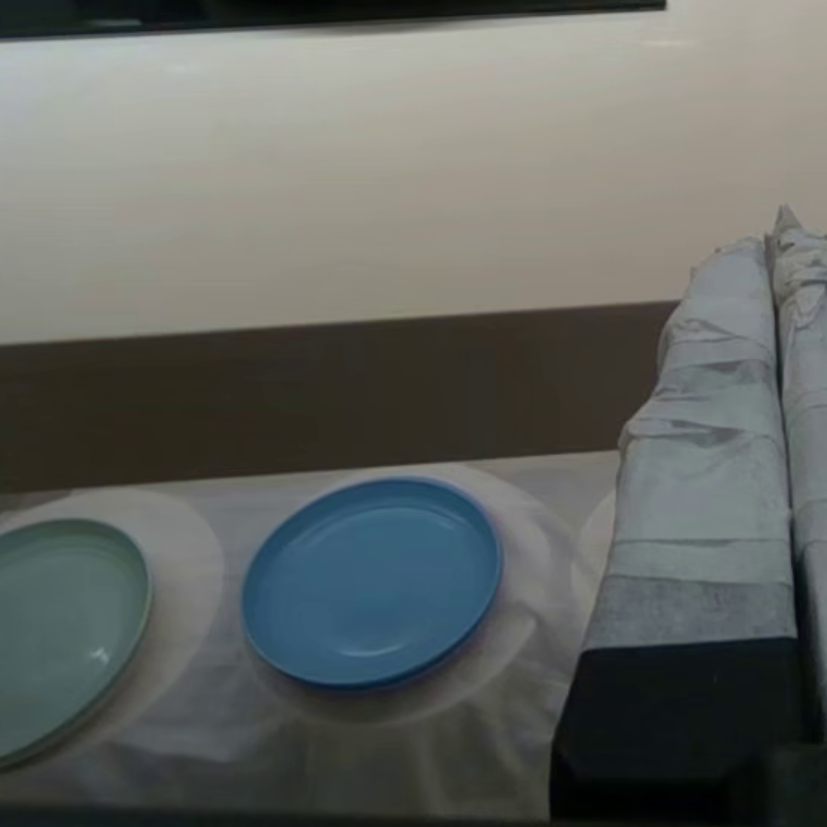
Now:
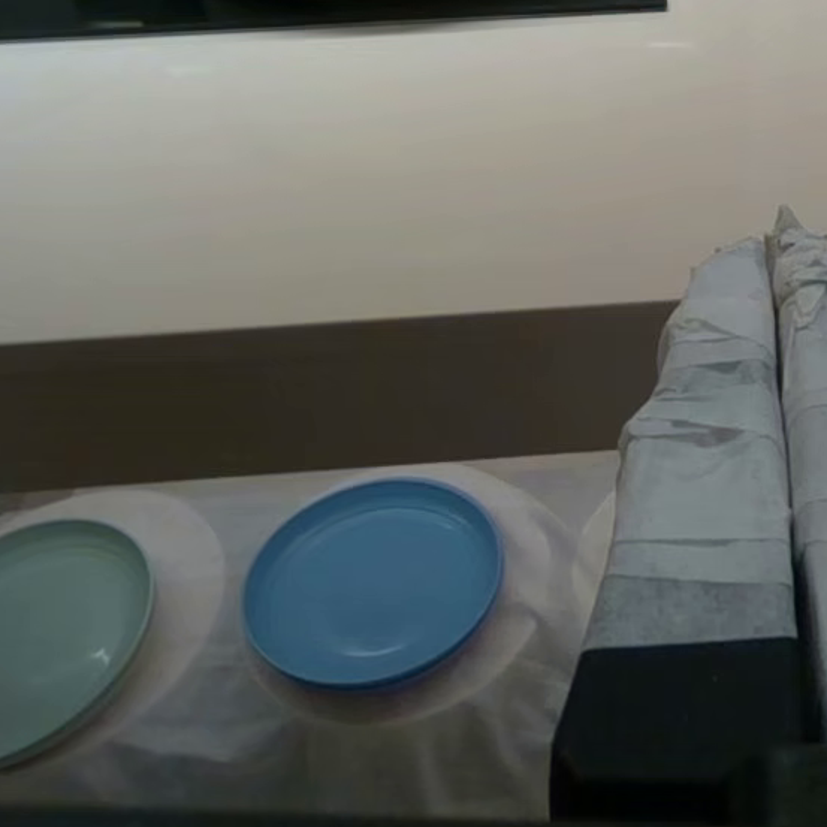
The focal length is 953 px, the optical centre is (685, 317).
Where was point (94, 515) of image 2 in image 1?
[93, 514]
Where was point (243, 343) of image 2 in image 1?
[240, 343]
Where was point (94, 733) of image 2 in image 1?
[93, 733]
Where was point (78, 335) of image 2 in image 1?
[74, 336]
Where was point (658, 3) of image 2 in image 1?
[658, 2]
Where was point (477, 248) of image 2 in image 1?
[475, 248]
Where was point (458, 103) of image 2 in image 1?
[456, 103]
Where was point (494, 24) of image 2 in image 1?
[492, 23]
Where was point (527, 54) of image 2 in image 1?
[525, 53]
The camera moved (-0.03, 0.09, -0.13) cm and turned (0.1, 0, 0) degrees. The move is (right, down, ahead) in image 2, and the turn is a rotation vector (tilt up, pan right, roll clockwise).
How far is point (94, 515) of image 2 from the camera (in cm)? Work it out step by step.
Same point in image 1: (93, 514)
Lens distortion: small
Corrected for the turn = (93, 514) rotated by (-0.1, 0, 0) degrees = (93, 516)
Parallax in x = 93 - 94 = -1 px, too small to triangulate
Depth by eye ~ 77.1 cm
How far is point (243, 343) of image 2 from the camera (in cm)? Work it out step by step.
Same point in image 1: (240, 343)
Lens distortion: small
Corrected for the turn = (240, 343) rotated by (-0.1, 0, 0) degrees = (240, 345)
Parallax in x = 240 - 243 = -3 px, too small to triangulate
Depth by eye ~ 37.1 cm
